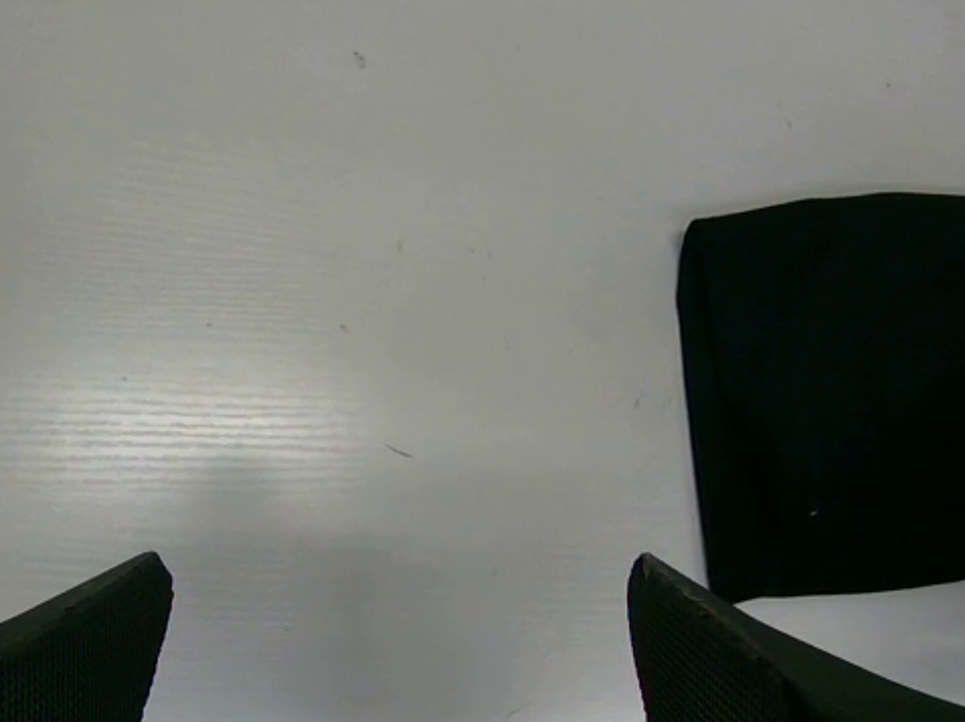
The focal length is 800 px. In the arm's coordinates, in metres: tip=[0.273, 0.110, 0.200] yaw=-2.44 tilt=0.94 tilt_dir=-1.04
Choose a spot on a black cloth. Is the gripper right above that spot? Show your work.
Black cloth: at (876, 340)
Going straight down, the gripper lands at: (310, 532)
Gap right in the picture ≈ 0.281 m
Gap up in the picture ≈ 0.095 m
Picture right, in the arm's axes = (cos(yaw), sin(yaw)) = (cos(-2.44), sin(-2.44)) = (-0.764, -0.645)
Picture up, in the arm's axes = (-sin(yaw), cos(yaw)) = (0.645, -0.764)
Move = gap right × picture right + gap up × picture up = 0.281 × (-0.764, -0.645) + 0.095 × (0.645, -0.764) = (-0.153, -0.254) m
Goal = tip + move = (0.273, 0.110) + (-0.153, -0.254) = (0.120, -0.144) m
Distance to move = √((-0.153)² + (-0.254)²) = 0.297 m
Lined up (within 0.02 m)? 0.297 ≥ 0.02, so no
